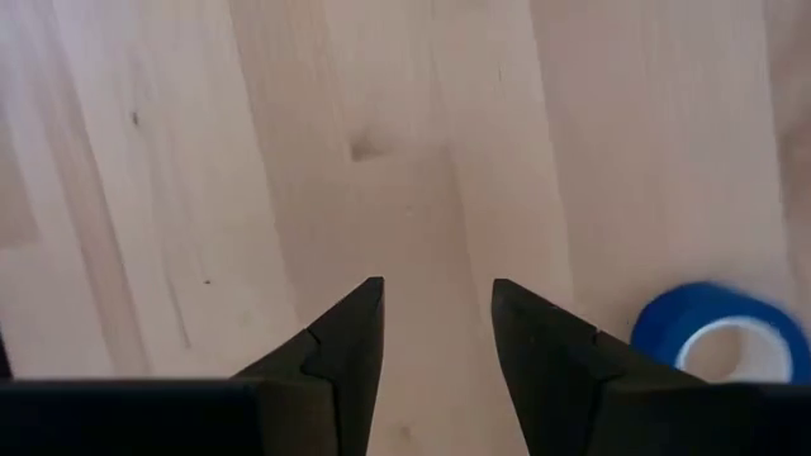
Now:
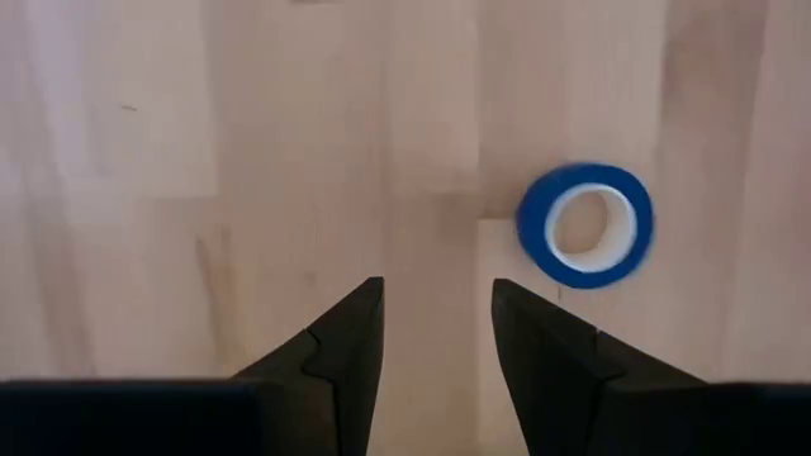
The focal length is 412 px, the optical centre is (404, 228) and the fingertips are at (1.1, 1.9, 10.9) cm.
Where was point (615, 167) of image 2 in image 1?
[750, 293]
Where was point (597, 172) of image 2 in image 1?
[729, 302]
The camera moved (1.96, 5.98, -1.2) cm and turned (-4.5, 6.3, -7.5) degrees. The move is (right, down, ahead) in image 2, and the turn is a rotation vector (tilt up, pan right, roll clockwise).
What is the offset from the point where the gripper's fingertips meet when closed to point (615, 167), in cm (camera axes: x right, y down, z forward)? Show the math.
In image 1: (750, 293)
Lens distortion: small
With the camera's turn undone = (750, 293) rotated by (4.5, -6.3, 7.5) degrees = (667, 294)
Parallax in y = 294 - 167 = 127 px
Pixels from centre = 294 - 228 = 66 px
Depth = (focal length × move down - pixels from centre × move ahead) / parallax = (412 × 5.98 - 66 × (-1.2)) / 127 = (2463.76 - (-79.2)) / 127 = 2542.96 / 127 = 20.0 cm
Right of the camera = (x - centre x) × depth / focal length = (615 - 404) × 20.0 / 412 = 10.2 cm
Down from the camera = (y - centre y) × depth / focal length = (167 - 228) × 20.0 / 412 = -3.0 cm
From the fingertips = (right, down, depth) - fingertips = (10.2, -3.0, 20.0) - (1.1, 1.9, 10.9) = (9.1, -4.9, 9.1) cm
Between the fingers? no
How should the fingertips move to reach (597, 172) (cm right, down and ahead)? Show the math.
In image 1: (729, 302)
Lens distortion: small
With the camera's turn undone = (729, 302) rotated by (4.5, -6.3, 7.5) degrees = (648, 300)
Parallax in y = 300 - 172 = 128 px
Pixels from centre = 300 - 228 = 72 px
Depth = (focal length × move down - pixels from centre × move ahead) / parallax = (412 × 5.98 - 72 × (-1.2)) / 128 = (2463.76 - (-86.4)) / 128 = 2550.16 / 128 = 19.9 cm
Right of the camera = (x - centre x) × depth / focal length = (597 - 404) × 19.9 / 412 = 9.3 cm
Down from the camera = (y - centre y) × depth / focal length = (172 - 228) × 19.9 / 412 = -2.7 cm
From the fingertips = (right, down, depth) - fingertips = (9.3, -2.7, 19.9) - (1.1, 1.9, 10.9) = (8.2, -4.6, 9.0) cm
Between the fingers? no
